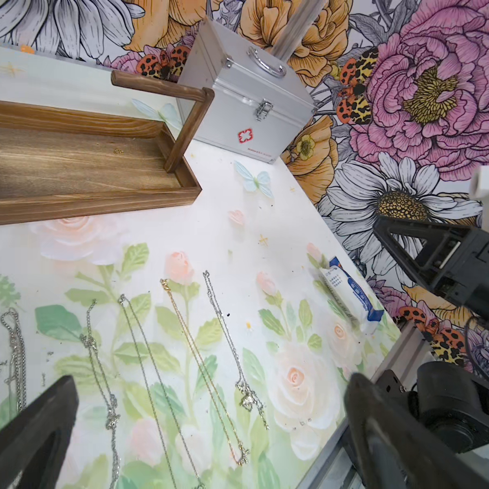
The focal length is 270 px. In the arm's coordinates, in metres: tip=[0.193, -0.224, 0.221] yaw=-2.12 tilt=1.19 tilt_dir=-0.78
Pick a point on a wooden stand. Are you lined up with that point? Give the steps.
Wooden stand: pixel (37, 164)
Spot straight below the gripper: (96, 436)
Gap right in the picture ~ -0.143 m
Gap up in the picture ~ 0.274 m
Picture right, in the arm's axes = (cos(yaw), sin(yaw)) = (cos(-2.12), sin(-2.12)) = (-0.522, -0.853)
Picture up, in the arm's axes = (-sin(yaw), cos(yaw)) = (0.853, -0.522)
Move = gap right * picture right + gap up * picture up = -0.143 * (-0.522, -0.853) + 0.274 * (0.853, -0.522) = (0.308, -0.021) m
New position = tip + move = (0.193, -0.224) + (0.308, -0.021) = (0.501, -0.245) m
Length of the move = sqrt(0.308**2 + (-0.021)**2) = 0.309 m
Lined up (within 0.02 m)? 0.309 >= 0.02, so no
